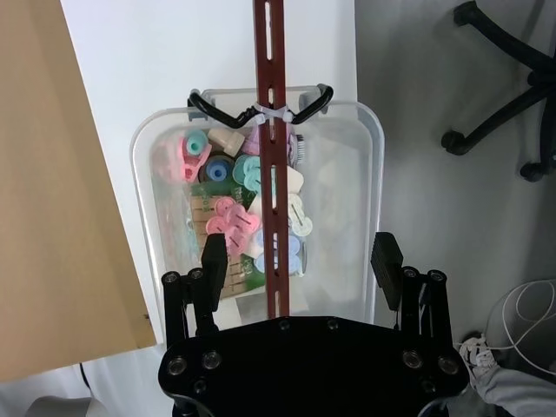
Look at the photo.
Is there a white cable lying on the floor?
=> Yes, a white cable is lying on the floor at the right.
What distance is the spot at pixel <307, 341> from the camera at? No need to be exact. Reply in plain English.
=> About 116 millimeters from the camera.
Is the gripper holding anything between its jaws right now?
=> No, its two black jaws are open with nothing gripped between them.
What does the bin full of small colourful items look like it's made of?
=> Clear plastic
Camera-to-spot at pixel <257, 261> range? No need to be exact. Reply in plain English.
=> It's 412 millimeters away.
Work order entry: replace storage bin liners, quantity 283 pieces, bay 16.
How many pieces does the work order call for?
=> 283 pieces
